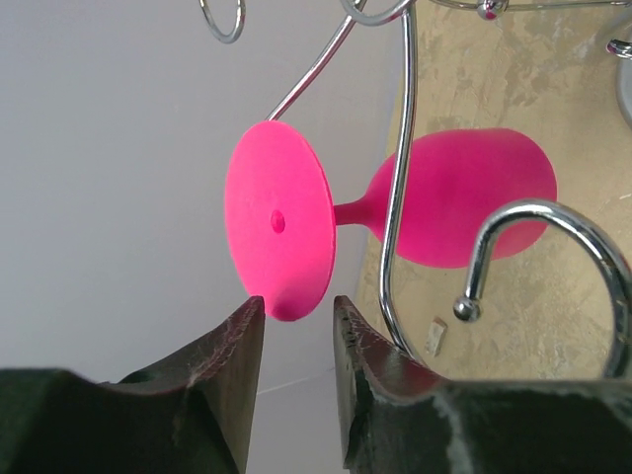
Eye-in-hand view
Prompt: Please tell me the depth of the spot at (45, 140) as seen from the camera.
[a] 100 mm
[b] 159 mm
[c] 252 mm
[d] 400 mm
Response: d

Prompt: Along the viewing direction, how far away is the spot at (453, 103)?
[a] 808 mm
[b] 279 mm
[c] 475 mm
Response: c

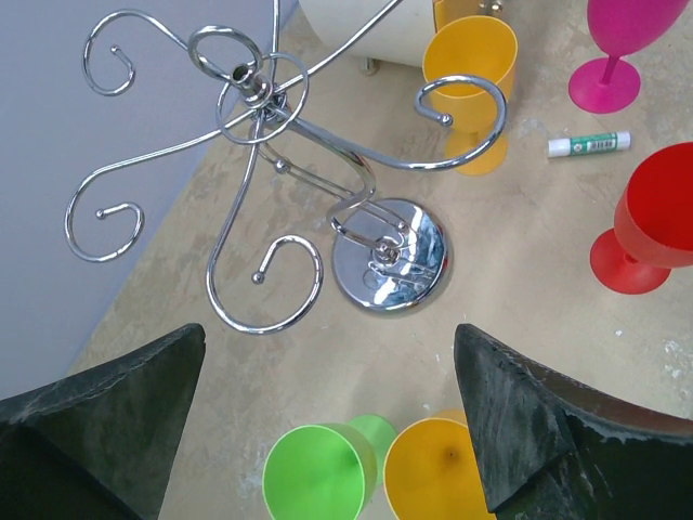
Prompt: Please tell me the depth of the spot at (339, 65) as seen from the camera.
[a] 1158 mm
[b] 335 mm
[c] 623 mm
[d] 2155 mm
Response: c

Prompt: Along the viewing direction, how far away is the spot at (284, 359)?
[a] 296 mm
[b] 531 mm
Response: b

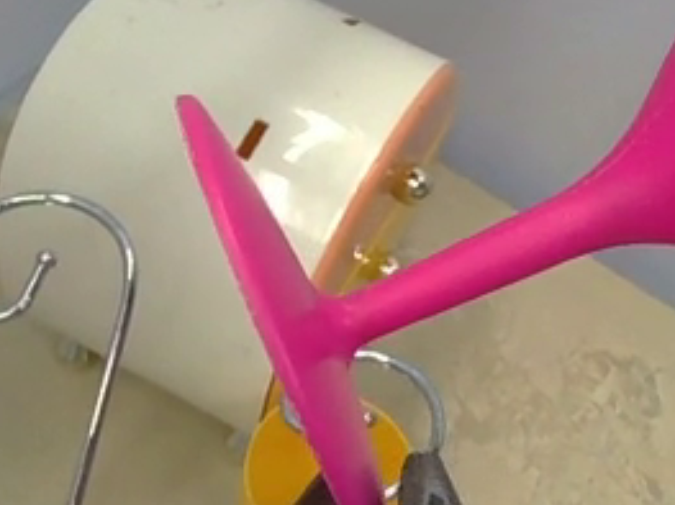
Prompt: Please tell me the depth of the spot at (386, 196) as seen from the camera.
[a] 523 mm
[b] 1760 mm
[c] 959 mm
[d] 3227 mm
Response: a

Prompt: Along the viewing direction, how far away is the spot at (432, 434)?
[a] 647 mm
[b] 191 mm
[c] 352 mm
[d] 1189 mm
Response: a

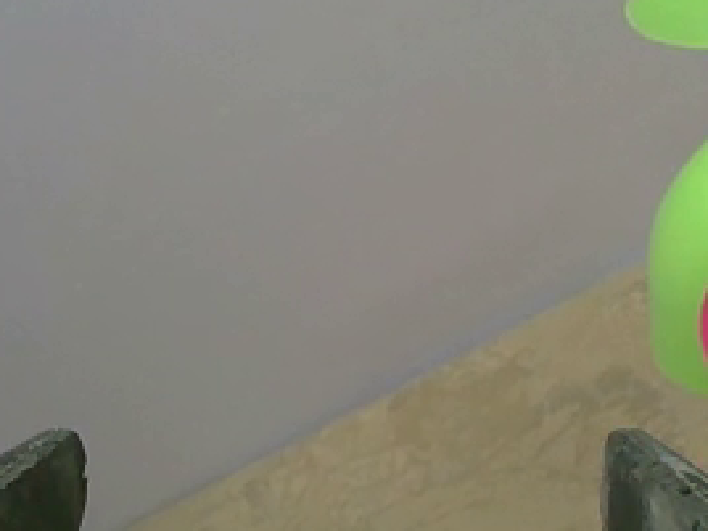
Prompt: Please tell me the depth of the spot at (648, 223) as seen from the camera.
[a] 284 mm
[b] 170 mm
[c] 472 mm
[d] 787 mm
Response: d

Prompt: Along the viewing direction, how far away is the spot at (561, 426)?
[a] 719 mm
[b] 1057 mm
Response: a

